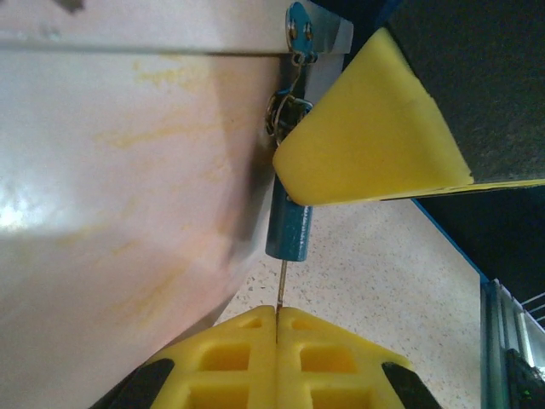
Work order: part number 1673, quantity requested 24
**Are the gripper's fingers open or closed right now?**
Closed, or very nearly so

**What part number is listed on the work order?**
The part number listed is 1673.

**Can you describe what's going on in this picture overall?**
Yellow gripper fingers reach in from the bottom, with their tips at a thin metal rod that extends from a blue cylindrical object with metal rings. A glossy pale panel with yellowish smudges fills the left side, and a yellow wedge-shaped piece sits beside a dark surface at the upper right. Behind them is a pale speckled surface, with some metallic parts at the right edge.

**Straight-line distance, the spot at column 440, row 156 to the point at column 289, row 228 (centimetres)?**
About 3.8 cm.

